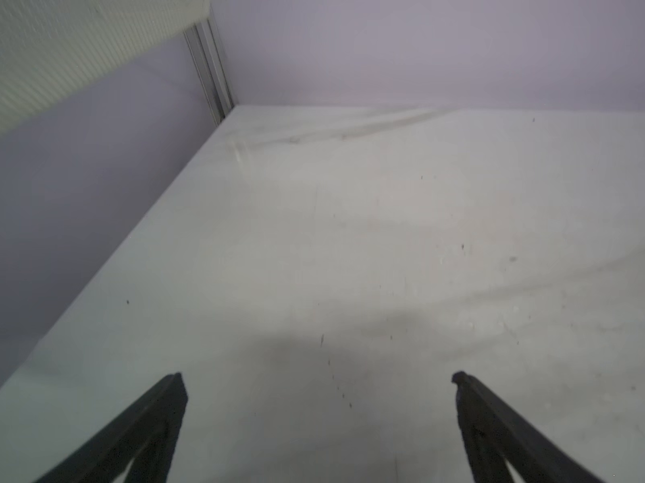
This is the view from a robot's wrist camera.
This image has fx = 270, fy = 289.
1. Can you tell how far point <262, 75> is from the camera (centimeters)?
about 40.5cm
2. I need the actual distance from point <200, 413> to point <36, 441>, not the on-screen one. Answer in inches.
about 3.8in
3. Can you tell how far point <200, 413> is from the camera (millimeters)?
about 158mm
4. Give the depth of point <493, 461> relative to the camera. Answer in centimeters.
about 8.1cm
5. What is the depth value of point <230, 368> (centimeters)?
about 17.2cm
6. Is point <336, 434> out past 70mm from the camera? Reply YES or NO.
YES
